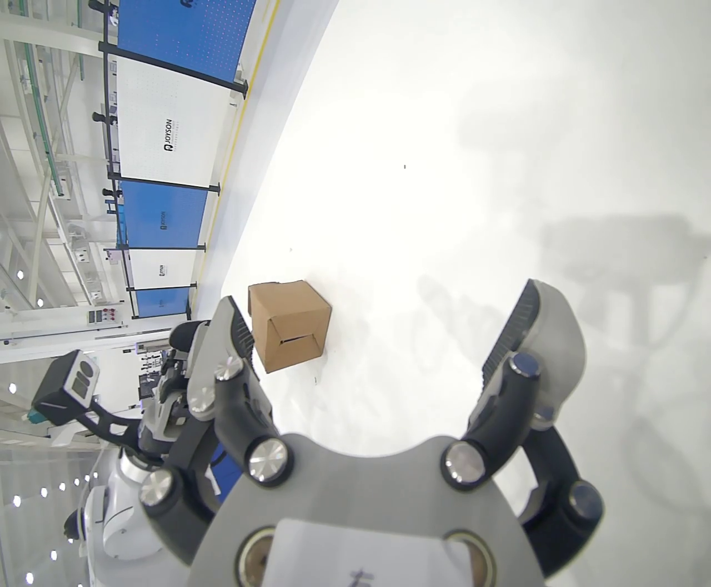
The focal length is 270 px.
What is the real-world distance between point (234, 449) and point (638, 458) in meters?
0.198

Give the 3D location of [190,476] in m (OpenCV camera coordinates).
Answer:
(-0.046, 0.052, 0.068)

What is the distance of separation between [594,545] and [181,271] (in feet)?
18.145

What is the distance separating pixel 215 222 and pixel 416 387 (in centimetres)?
455.7

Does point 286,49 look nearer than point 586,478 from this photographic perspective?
No

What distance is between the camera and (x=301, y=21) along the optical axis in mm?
1816

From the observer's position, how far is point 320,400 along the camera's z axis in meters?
0.382

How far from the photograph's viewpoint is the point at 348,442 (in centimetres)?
33.4

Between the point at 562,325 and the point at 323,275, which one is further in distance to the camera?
the point at 323,275

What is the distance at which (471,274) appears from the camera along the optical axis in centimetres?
20.2

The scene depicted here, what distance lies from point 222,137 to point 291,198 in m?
3.506

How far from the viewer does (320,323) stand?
34.7cm

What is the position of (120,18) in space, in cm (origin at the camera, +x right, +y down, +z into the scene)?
(-194.3, -210.0, 182.2)

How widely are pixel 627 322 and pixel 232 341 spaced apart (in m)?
0.189

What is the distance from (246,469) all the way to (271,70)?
2.983 m

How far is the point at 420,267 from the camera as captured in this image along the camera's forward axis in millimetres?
239

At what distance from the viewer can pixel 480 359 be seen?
19.9 centimetres

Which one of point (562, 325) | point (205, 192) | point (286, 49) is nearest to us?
point (562, 325)

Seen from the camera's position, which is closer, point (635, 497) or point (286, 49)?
point (635, 497)

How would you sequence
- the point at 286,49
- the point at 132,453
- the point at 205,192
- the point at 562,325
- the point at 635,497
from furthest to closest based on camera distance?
the point at 205,192
the point at 286,49
the point at 132,453
the point at 635,497
the point at 562,325

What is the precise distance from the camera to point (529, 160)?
0.555ft

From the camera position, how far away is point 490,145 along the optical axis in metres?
0.188

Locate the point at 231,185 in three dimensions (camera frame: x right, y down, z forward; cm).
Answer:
(-163.0, -120.8, 327.7)
